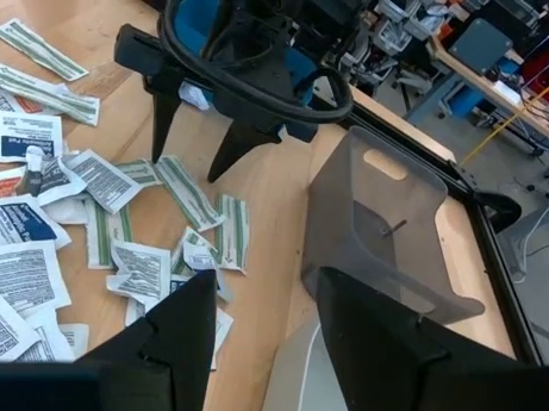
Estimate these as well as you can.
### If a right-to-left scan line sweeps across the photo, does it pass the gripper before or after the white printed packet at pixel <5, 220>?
before

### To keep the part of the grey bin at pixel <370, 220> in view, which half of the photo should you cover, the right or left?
left

